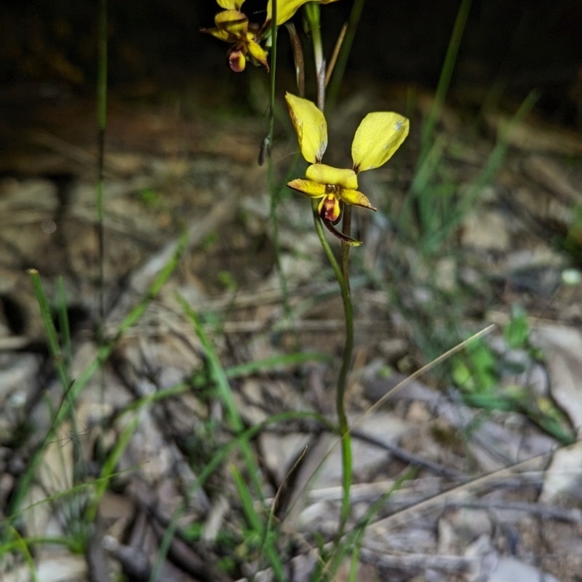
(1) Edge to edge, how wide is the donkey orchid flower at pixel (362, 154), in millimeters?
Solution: 28 mm.
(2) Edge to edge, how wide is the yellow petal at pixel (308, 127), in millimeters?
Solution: 7 mm.
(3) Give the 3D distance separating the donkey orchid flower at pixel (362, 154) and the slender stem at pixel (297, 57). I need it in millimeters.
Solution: 28 mm.
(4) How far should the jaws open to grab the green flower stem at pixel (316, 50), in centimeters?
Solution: 0.2 cm.
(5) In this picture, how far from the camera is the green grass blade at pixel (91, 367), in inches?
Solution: 10.9 in.
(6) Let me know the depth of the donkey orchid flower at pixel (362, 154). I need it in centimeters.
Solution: 20.3 cm.
